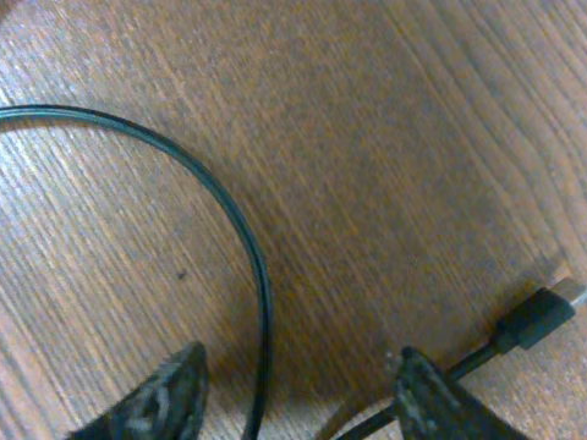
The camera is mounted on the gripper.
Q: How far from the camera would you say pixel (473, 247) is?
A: 0.109 m.
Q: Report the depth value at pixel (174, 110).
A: 0.108 m.
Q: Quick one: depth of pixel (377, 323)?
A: 0.105 m.
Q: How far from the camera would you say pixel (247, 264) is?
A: 0.105 m.
